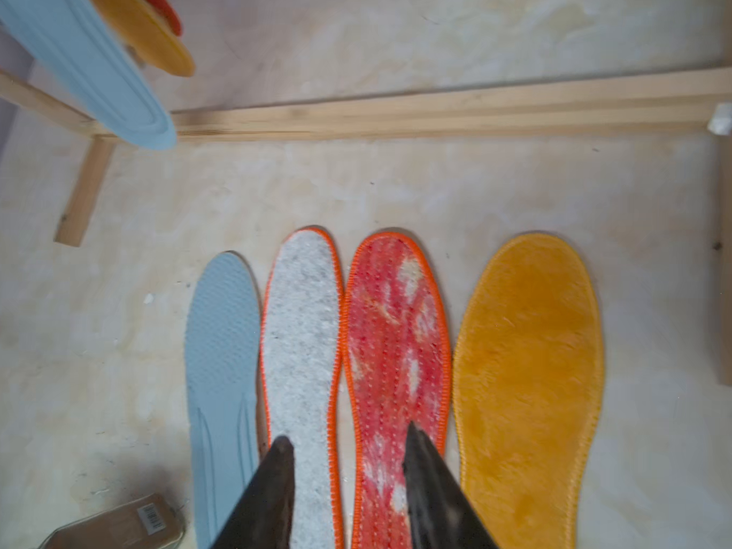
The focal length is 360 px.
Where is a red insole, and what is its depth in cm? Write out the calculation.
Location: (394, 341)
Endpoints: (351, 407), (448, 404)
Size in pixels = sqrt((448 - 351)^2 + (407 - 404)^2) = 97 px
Actual size ≈ 6.5 cm
Distance from the camera = focal length * actual size / size in pixels = 360 * 6.5 / 97 = 24.1 cm
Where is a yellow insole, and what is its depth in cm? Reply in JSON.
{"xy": [530, 341], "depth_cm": 21.5}
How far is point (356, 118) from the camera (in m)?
0.279
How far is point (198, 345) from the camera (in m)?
0.321
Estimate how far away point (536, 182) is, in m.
0.242
